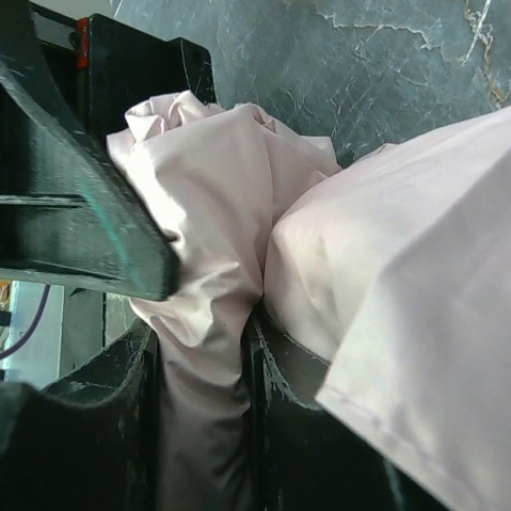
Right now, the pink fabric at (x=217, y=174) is 5.3 cm from the gripper tips.
